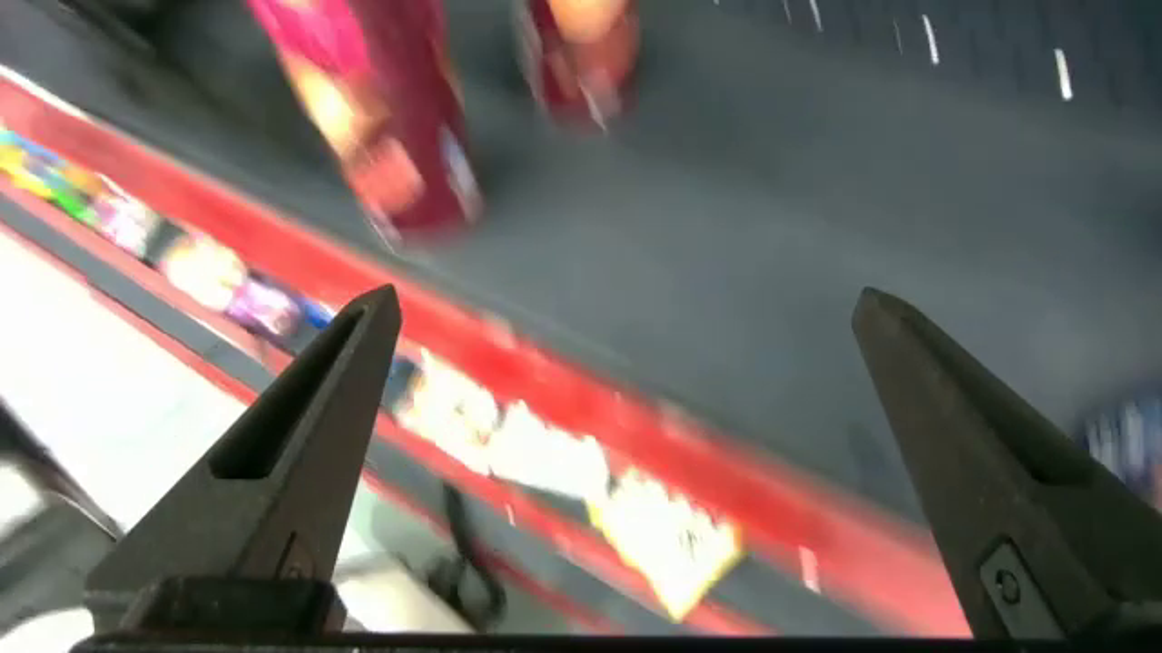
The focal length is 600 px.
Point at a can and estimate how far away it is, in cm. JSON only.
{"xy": [578, 35], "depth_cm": 30.9}
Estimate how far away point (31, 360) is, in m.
1.41
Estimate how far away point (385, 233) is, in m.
0.32
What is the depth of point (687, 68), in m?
0.38
